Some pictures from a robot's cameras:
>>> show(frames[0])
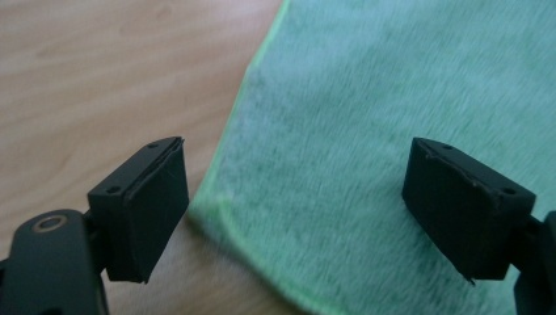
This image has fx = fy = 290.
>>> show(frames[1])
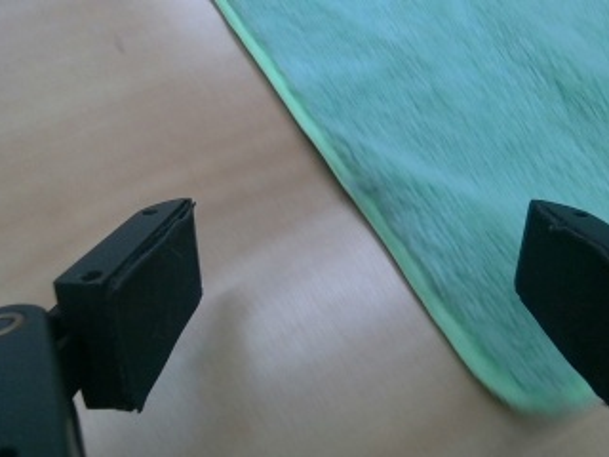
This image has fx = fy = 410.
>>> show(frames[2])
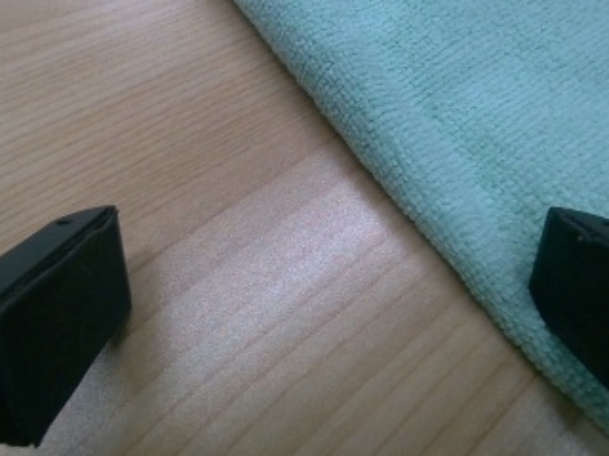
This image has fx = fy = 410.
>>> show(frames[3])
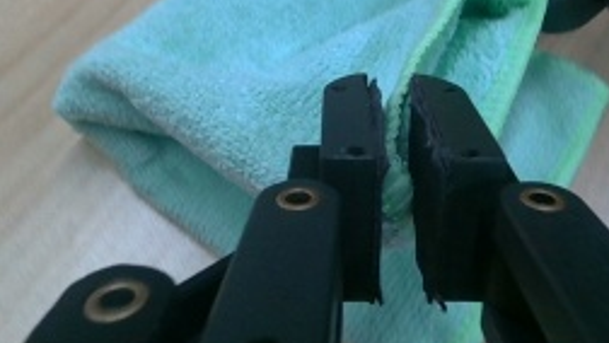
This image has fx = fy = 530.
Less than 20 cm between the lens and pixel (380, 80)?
yep
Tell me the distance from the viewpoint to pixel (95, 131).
The depth is 15.3 cm.
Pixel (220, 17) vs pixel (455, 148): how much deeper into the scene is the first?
About 7.0 cm.
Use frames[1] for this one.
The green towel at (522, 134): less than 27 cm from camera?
yep
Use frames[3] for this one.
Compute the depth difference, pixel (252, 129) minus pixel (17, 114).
Estimated -4.7 cm.
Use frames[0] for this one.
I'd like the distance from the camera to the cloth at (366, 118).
Roughly 10.6 cm from the viewpoint.
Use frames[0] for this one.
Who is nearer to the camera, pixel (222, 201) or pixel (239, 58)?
Pixel (222, 201) is closer to the camera.
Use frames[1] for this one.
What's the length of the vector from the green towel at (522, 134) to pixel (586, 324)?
Just about 9.4 cm.
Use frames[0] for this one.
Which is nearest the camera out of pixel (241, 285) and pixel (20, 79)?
The closer one is pixel (241, 285).
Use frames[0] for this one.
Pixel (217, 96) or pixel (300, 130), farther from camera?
Pixel (217, 96) sits farther back.
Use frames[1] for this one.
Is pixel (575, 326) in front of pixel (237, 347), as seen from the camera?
yep
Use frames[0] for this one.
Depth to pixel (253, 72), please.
I'd say 12.0 cm.
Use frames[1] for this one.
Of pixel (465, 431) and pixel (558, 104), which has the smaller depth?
Going with pixel (465, 431).
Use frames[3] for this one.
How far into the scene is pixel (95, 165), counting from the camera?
16.1 cm or so.
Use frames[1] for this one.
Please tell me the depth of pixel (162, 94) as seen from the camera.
It's roughly 16.1 cm from the lens.
